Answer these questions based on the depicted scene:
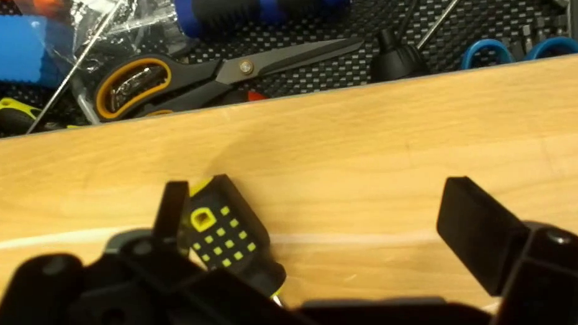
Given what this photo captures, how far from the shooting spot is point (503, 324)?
8.3 cm

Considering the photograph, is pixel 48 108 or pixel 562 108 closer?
pixel 562 108

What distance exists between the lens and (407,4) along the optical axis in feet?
1.040

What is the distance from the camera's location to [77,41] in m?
0.316

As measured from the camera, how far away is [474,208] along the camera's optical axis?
0.480 feet

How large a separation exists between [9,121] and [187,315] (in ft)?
0.993

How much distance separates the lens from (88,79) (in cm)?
32.1

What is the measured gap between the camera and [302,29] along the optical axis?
12.75 inches

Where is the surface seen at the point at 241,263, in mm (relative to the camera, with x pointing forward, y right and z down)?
(192, -20, 43)

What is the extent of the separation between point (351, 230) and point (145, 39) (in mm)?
206

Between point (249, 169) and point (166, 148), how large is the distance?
4.2cm

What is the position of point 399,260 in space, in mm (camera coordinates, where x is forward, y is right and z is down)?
(214, 51, 46)

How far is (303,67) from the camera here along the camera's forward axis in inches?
12.85

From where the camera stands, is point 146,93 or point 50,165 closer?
point 50,165

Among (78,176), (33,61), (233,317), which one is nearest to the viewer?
(233,317)

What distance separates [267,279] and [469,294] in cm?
9.3

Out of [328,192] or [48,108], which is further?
[48,108]

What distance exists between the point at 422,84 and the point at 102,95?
0.755ft

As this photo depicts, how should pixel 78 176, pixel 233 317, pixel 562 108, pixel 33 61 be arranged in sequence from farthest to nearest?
pixel 33 61 > pixel 78 176 > pixel 562 108 > pixel 233 317

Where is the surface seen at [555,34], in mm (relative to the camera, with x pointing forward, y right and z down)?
(306, 169, -82)

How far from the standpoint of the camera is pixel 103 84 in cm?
32.2

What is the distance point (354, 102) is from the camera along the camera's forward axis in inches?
8.16

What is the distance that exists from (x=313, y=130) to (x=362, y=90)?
0.028m
